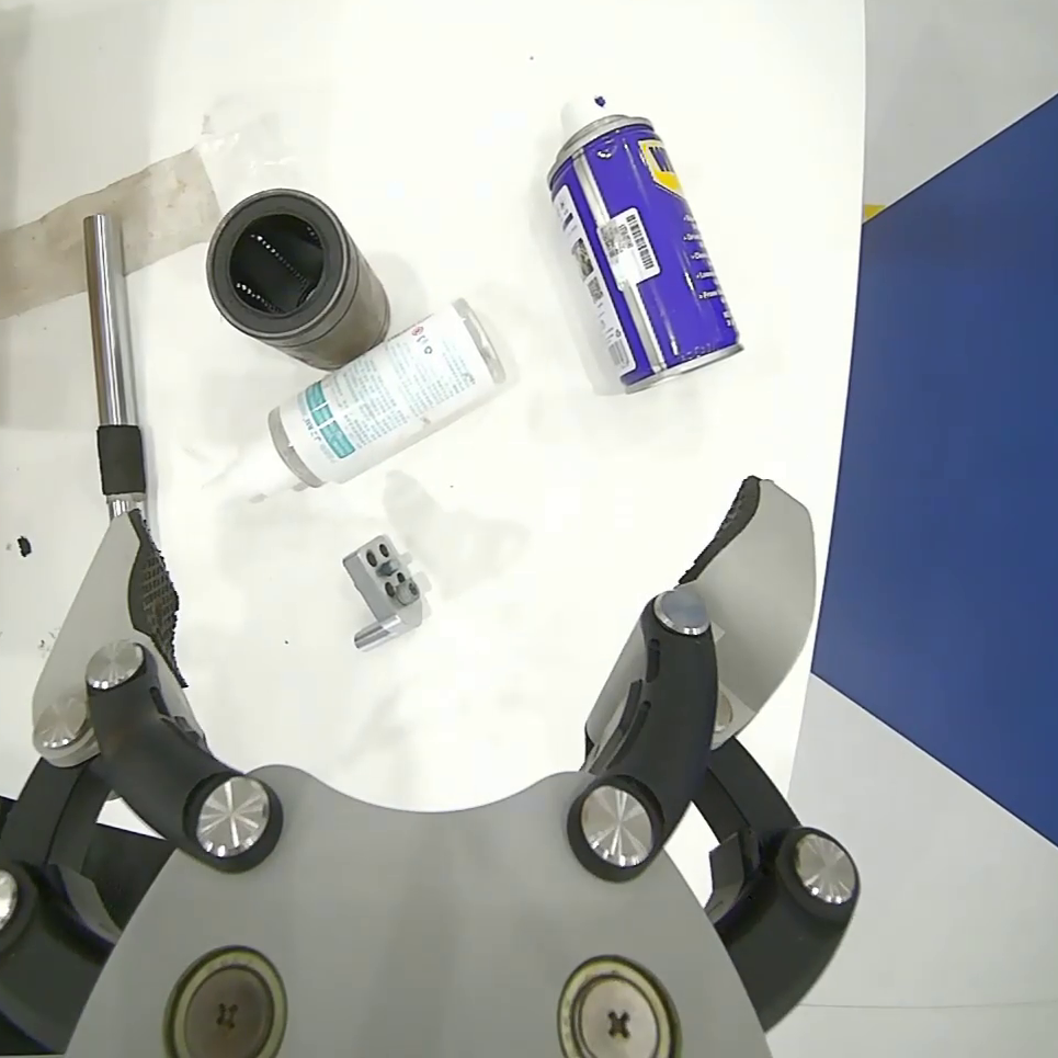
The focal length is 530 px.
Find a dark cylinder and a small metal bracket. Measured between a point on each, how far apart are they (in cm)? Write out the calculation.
Dark cylinder: pixel (294, 279), depth ≈ 21.3 cm
Small metal bracket: pixel (384, 586), depth ≈ 22.6 cm
Offset in the image plane ≈ 13.2 cm
Depth offset = 22.6 - 21.3 = 1.3 cm
Total distance = sqrt(offset in the image plane^2 + depth offset^2) = sqrt(13.2^2 + 1.3^2) = 13.3 cm
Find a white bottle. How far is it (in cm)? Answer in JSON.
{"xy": [388, 396], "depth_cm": 20.4}
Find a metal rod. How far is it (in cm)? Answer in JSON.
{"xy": [113, 360], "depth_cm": 25.2}
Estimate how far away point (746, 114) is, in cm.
22.3
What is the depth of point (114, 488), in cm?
24.4
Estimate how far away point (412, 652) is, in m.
0.24
